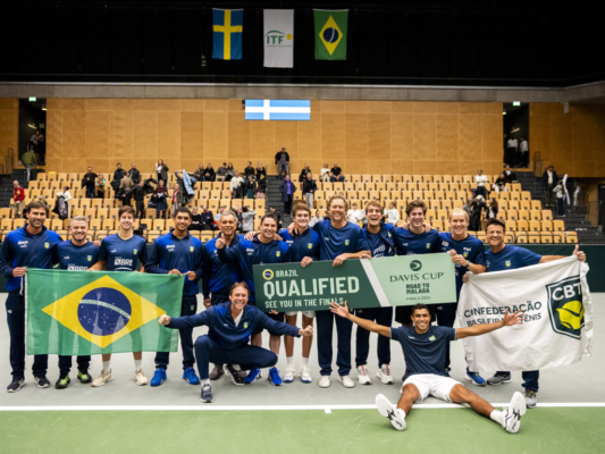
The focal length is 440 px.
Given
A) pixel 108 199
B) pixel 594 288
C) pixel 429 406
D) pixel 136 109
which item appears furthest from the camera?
pixel 136 109

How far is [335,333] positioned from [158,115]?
18.3m

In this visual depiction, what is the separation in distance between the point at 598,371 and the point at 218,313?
5.57 m

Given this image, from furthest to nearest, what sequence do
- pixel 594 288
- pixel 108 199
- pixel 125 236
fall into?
pixel 108 199 → pixel 594 288 → pixel 125 236

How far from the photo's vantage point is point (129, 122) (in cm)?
2335

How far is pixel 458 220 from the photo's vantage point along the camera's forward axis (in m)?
5.93

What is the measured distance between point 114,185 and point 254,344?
15.9 m

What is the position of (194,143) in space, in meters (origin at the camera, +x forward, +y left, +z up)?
(23.65, 5.80, 4.48)

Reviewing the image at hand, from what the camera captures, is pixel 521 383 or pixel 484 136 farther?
pixel 484 136

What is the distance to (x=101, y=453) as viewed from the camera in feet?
13.3

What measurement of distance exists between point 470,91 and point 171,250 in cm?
2265

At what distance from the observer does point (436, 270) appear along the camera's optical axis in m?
5.81

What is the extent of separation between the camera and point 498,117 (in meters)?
24.4

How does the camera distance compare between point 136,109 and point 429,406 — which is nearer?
point 429,406

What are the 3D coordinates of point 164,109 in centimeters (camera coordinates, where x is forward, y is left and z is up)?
(2346, 740, 628)

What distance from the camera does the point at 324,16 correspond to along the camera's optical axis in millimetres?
22782

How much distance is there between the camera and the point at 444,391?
5149mm

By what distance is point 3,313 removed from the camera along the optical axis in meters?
10.5

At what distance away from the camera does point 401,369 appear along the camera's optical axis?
264 inches

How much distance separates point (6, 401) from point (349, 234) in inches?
185

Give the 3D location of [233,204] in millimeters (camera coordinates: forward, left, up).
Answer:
(18991, 2987, 952)

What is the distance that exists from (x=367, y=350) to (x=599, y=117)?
85.6 ft
